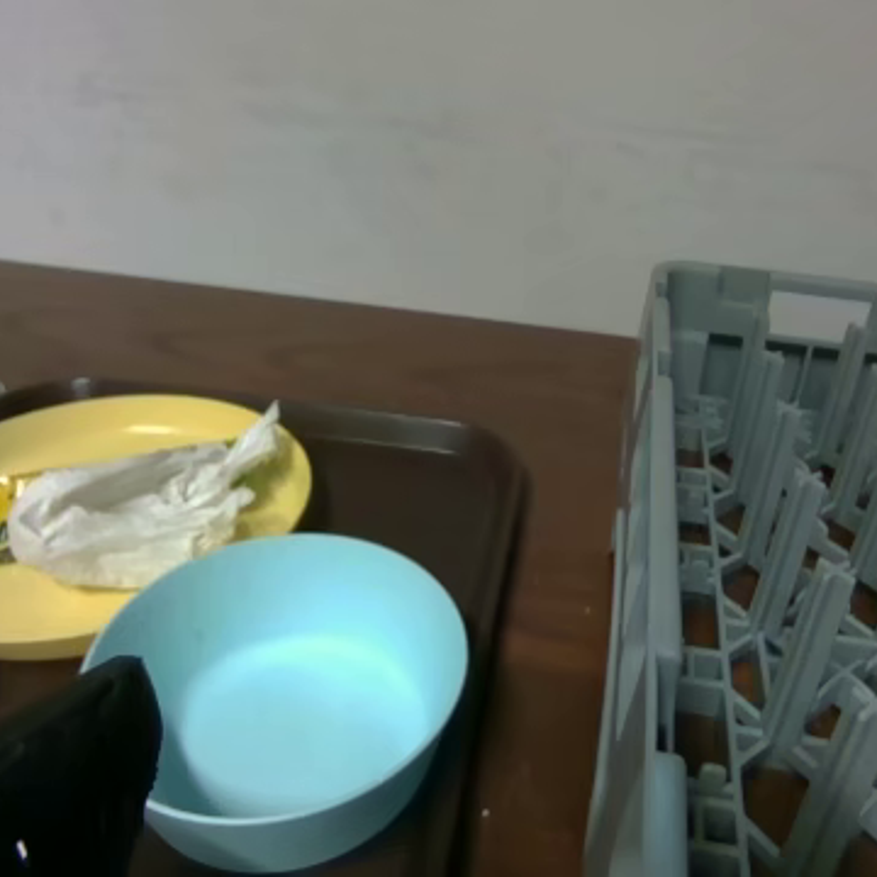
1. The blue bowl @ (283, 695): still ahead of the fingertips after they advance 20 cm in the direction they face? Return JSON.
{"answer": false}
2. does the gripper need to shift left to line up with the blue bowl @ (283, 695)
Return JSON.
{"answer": true}
